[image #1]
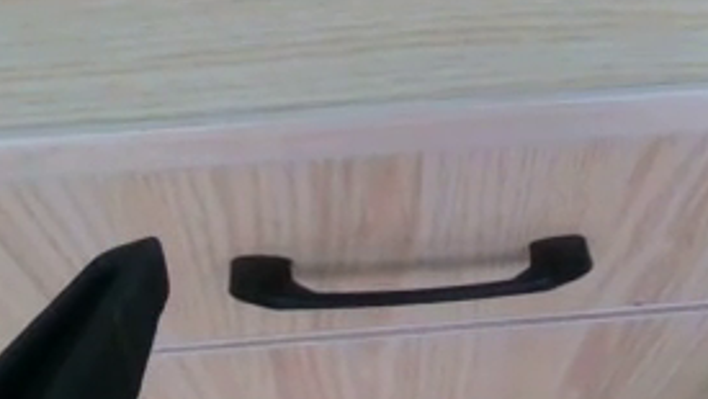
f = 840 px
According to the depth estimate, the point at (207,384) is 39.2 cm from the camera.
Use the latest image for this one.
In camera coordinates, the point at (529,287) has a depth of 29.5 cm.
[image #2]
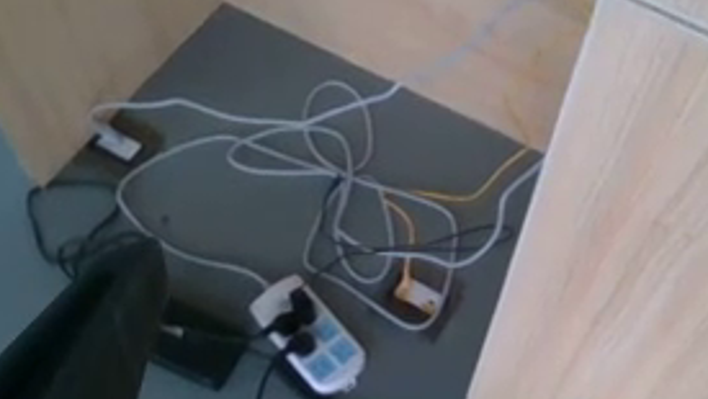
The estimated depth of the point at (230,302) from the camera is 114.7 cm.
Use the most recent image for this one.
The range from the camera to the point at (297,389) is 108.8 cm.
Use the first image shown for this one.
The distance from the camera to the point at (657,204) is 28.4 cm.
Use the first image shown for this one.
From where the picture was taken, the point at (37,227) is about 27.1 cm away.
